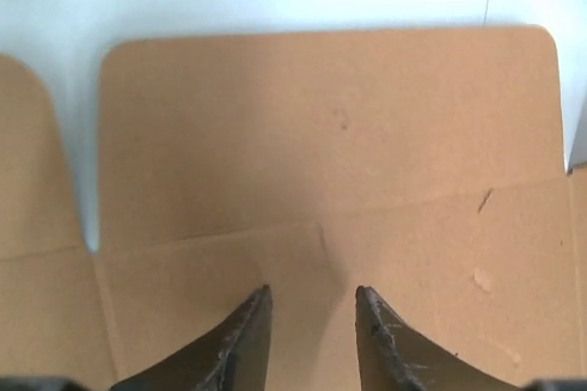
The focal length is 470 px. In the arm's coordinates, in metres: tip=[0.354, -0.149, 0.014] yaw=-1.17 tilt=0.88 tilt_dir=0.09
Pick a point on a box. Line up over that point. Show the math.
Box: at (316, 165)
Going straight down, the gripper lands at: (298, 293)
Gap right in the picture ≈ 0.007 m
Gap up in the picture ≈ 0.044 m
Picture right, in the arm's axes = (cos(yaw), sin(yaw)) = (cos(-1.17), sin(-1.17)) = (0.390, -0.921)
Picture up, in the arm's axes = (-sin(yaw), cos(yaw)) = (0.921, 0.390)
Move = gap right × picture right + gap up × picture up = 0.007 × (0.390, -0.921) + 0.044 × (0.921, 0.390) = (0.043, 0.011) m
Target = tip + move = (0.354, -0.149) + (0.043, 0.011) = (0.397, -0.138) m
Length of the move = √(0.043² + 0.011²) = 0.044 m
Already lined up (within 0.02 m)? 0.044 ≥ 0.02, so no
